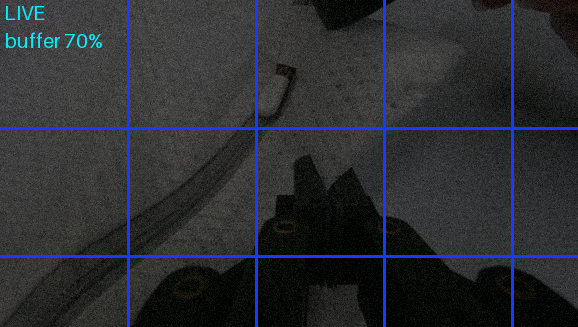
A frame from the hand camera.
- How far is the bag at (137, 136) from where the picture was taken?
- 10.0 cm.
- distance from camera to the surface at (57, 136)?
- 10.4 cm.
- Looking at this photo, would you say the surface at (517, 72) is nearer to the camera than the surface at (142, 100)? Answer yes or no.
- No.
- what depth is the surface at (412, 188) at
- 11.6 cm.
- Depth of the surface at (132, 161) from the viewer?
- 9.5 cm.
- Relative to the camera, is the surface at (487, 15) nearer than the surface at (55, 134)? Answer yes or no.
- No.
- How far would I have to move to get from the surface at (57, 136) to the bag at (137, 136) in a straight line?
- 3.1 cm.
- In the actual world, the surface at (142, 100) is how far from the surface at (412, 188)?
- 10.9 cm.
